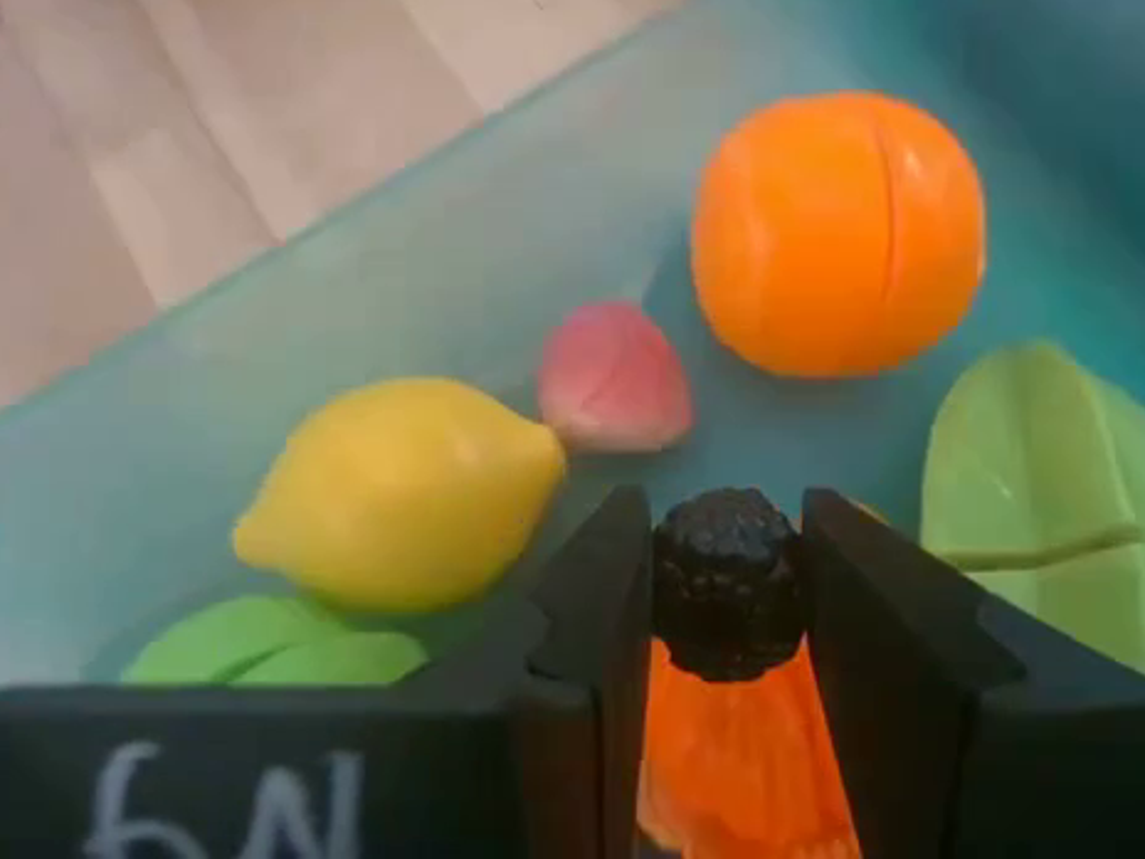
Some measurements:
the orange fruit @ (835, 230) - width: 0.051 m
the dark bumpy berry depth value: 0.095 m
